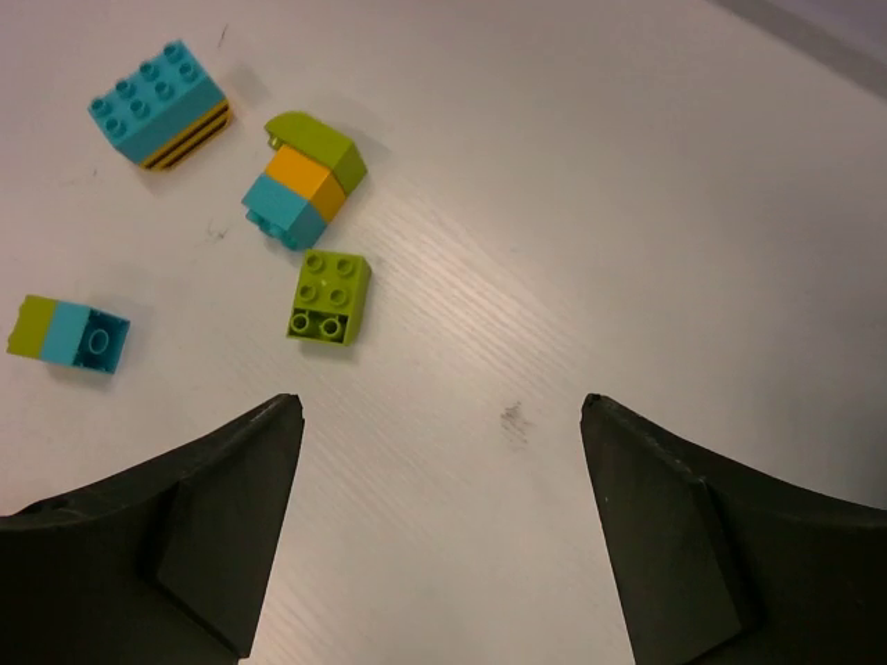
Hauling the lime brick near (35, 312) over to the lime green lego near (334, 280), which side of the lime brick near (35, 312) is the trailing side, right or left?
left
If the cyan lego near (284, 215) is struck on the side facing away from the lime brick near (35, 312), which way does it get knocked from the camera's view, right or left?
left
